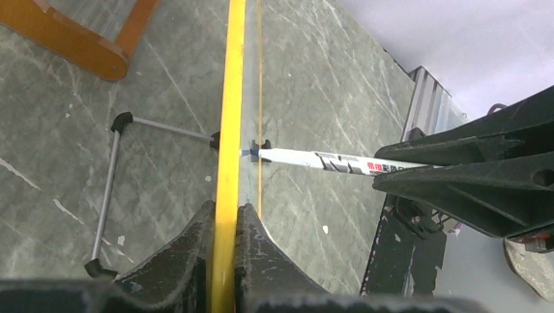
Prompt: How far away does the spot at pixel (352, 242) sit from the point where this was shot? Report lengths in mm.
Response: 518 millimeters

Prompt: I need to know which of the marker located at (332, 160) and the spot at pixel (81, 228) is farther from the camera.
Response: the spot at pixel (81, 228)

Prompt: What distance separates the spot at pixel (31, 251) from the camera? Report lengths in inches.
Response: 11.7 inches

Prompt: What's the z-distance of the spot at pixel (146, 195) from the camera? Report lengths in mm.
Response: 372 millimeters

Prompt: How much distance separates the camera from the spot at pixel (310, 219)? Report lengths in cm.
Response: 49.0 centimeters

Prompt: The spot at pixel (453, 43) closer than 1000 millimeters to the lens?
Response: yep

